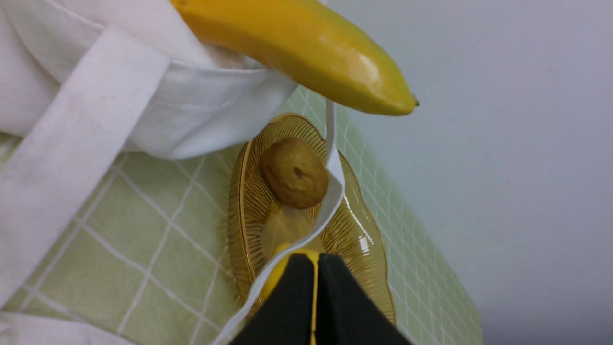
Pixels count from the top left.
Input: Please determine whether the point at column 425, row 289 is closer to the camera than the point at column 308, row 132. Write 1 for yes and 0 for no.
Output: 0
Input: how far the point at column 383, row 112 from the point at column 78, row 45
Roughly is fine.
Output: 0.13 m
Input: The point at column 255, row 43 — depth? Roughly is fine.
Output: 0.20 m
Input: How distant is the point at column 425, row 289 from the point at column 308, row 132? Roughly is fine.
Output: 0.42 m
